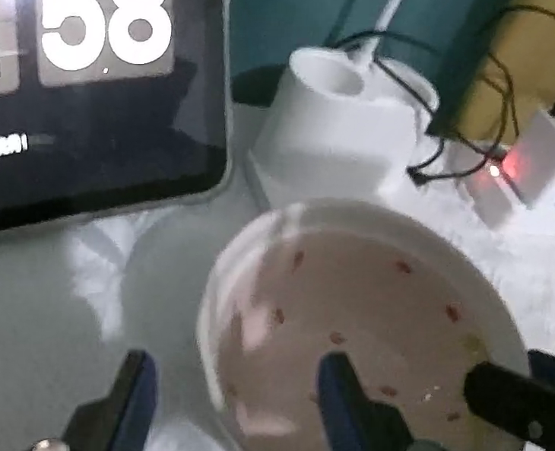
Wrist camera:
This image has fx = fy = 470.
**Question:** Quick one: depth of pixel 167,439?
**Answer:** 15.1 centimeters

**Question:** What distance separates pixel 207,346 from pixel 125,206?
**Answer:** 10.4 centimeters

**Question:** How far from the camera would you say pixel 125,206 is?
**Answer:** 20.0 centimeters

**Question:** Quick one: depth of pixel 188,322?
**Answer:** 18.5 centimeters

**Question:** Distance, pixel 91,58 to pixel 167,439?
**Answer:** 15.1 centimeters

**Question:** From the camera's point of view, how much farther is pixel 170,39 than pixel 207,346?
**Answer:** 6.9 centimeters

